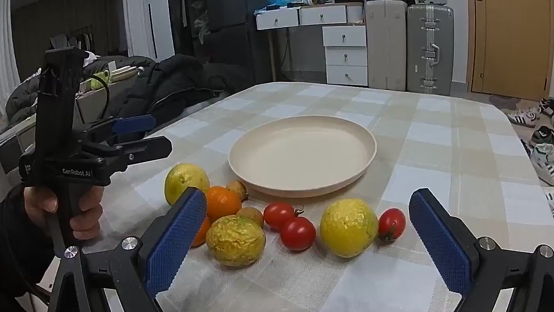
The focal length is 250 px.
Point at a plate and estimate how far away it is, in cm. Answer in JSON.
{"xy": [303, 154], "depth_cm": 34.3}
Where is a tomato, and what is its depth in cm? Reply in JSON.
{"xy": [298, 233], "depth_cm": 18.8}
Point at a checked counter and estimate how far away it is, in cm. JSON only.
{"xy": [429, 134], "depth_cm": 36.7}
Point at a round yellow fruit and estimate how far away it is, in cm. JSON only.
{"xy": [349, 227], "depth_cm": 16.5}
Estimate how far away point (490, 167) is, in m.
0.263
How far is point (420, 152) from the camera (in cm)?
32.6
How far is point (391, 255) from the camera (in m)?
0.178
